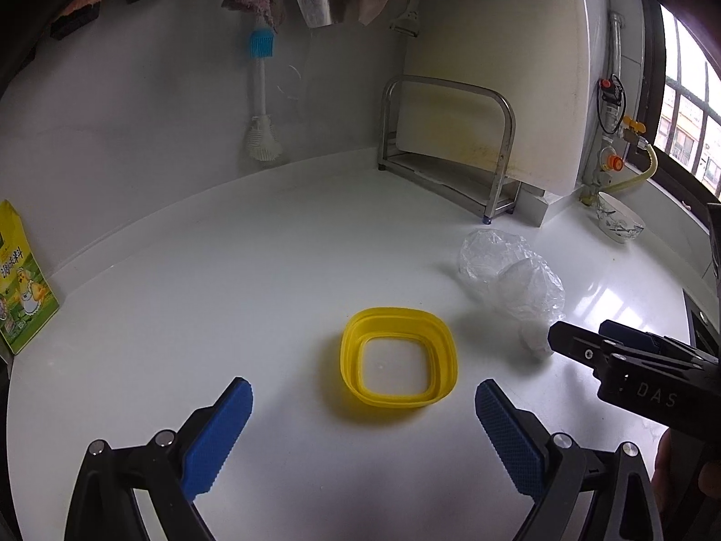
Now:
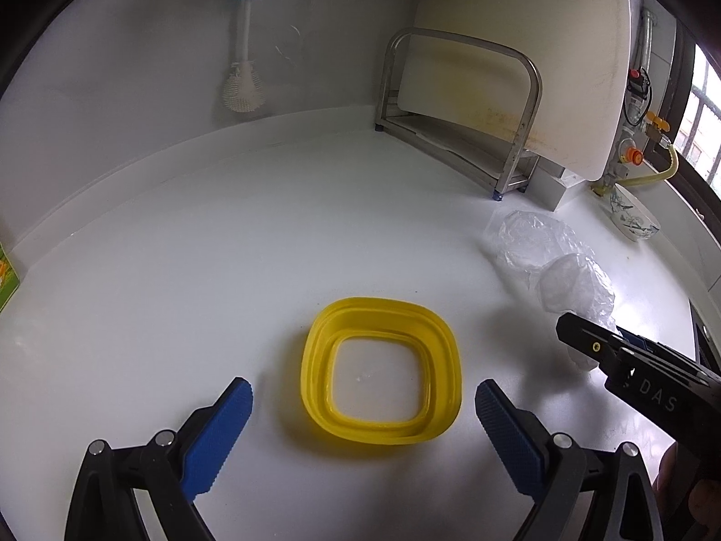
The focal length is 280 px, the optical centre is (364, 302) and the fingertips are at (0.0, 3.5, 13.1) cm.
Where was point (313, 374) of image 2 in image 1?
[348, 366]
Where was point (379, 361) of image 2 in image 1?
[396, 355]
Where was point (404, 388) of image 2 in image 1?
[416, 373]
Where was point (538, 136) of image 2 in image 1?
[515, 164]
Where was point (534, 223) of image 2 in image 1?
[494, 238]
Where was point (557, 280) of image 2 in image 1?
[513, 281]
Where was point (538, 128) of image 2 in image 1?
[515, 156]
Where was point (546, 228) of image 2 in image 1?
[504, 241]
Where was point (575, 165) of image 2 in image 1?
[548, 183]
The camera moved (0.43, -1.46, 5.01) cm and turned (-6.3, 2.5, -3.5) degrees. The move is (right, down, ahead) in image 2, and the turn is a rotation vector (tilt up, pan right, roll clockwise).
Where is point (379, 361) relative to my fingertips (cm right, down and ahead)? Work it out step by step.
Match in image 1: (396, 355)
Lens distortion: small
Without the rotation = (396, 355) rotated by (6.3, -2.5, 3.5) degrees = (381, 325)
Disparity in y = 325 - 361 = -36 px
Pixels from centre = 325 - 302 = 23 px
Depth = (focal length * move down - pixels from centre * move ahead) / disparity = (280 * (-1.46) - 23 * 5.01) / (-36) = (-408.8 - 115.23) / (-36) = -524.03 / (-36) = 14.6 cm
Right of the camera = (x - centre x) * depth / focal length = (379 - 364) * 14.6 / 280 = 0.8 cm
Down from the camera = (y - centre y) * depth / focal length = (361 - 302) * 14.6 / 280 = 3.1 cm
Offset = (right, down, depth) - fingertips = (0.8, 3.1, 14.6) - (0.0, 3.5, 13.1) = (0.8, -0.4, 1.5) cm
Is that point where the fingertips would close? no
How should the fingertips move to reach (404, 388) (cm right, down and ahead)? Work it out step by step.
Match in image 1: (416, 373)
Lens distortion: small
Without the rotation = (416, 373) rotated by (6.3, -2.5, 3.5) degrees = (399, 343)
Disparity in y = 343 - 388 = -45 px
Pixels from centre = 343 - 302 = 41 px
Depth = (focal length * move down - pixels from centre * move ahead) / disparity = (280 * (-1.46) - 41 * 5.01) / (-45) = (-408.8 - 205.41) / (-45) = -614.21 / (-45) = 13.6 cm
Right of the camera: about 2.0 cm
Down from the camera: about 4.4 cm
Offset = (right, down, depth) - fingertips = (2.0, 4.4, 13.6) - (0.0, 3.5, 13.1) = (2.0, 0.9, 0.5) cm
Is that point where the fingertips would close? maybe
